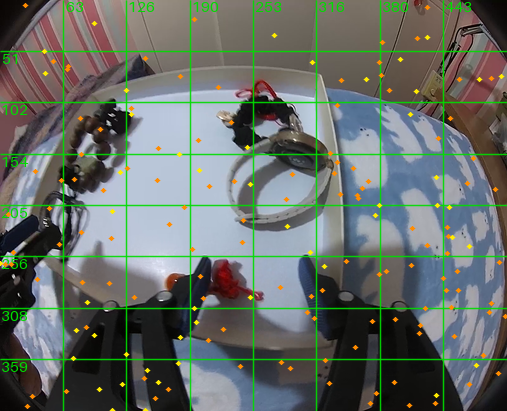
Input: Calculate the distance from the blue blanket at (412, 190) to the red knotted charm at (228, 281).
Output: It comes to 19.3cm.
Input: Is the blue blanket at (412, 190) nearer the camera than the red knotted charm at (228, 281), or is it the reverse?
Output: That's the red knotted charm.
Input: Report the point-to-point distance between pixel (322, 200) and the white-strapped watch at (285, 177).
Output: ~3.5cm
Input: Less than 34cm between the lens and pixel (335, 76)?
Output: no
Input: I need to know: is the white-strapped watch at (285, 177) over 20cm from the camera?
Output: no
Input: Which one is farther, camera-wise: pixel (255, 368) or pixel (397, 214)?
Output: Looks like pixel (397, 214).
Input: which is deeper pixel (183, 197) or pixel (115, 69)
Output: It would be pixel (115, 69).
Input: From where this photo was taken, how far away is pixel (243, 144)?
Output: 16.4cm or so.
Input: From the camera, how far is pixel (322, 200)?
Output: 14.9cm.
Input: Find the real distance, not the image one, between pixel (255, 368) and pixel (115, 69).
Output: Roughly 153.6cm.
